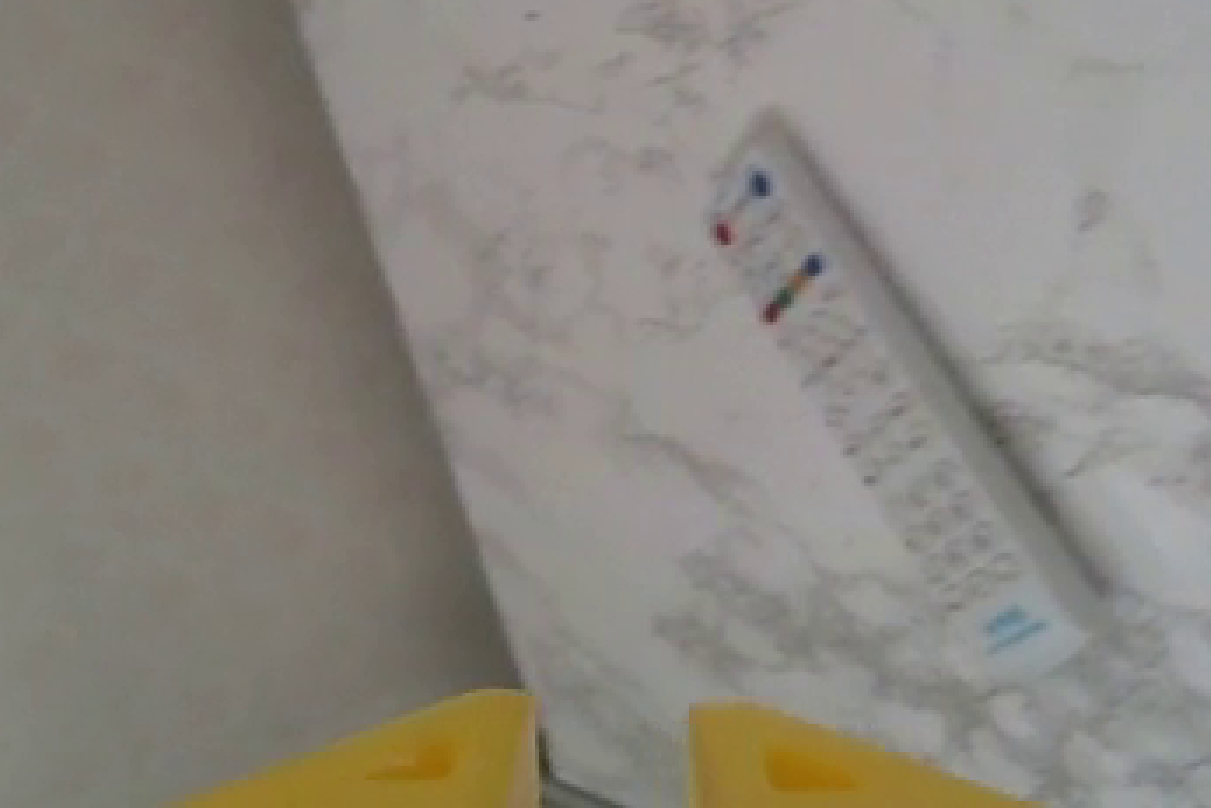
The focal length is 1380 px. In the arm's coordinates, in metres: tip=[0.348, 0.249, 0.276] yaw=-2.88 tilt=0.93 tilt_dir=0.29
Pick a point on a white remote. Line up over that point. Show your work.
White remote: at (999, 561)
Going straight down, the gripper lands: right of the image
Offset right in the image ≈ -0.137 m
Offset up in the image ≈ -0.190 m
Image right, in the arm's axes = (cos(yaw), sin(yaw)) = (cos(-2.88), sin(-2.88)) = (-0.966, -0.259)
Image up, in the arm's axes = (-sin(yaw), cos(yaw)) = (0.259, -0.966)
Move = offset right × image right + offset up × image up = -0.137 × (-0.966, -0.259) + (-0.190) × (0.259, -0.966) = (0.083, 0.219) m
Goal = tip + move = (0.348, 0.249) + (0.083, 0.219) = (0.431, 0.468) m
Length of the move = √(0.083² + 0.219²) = 0.234 m
Lined up before moving (within 0.02 m)? 0.234 ≥ 0.02, so no
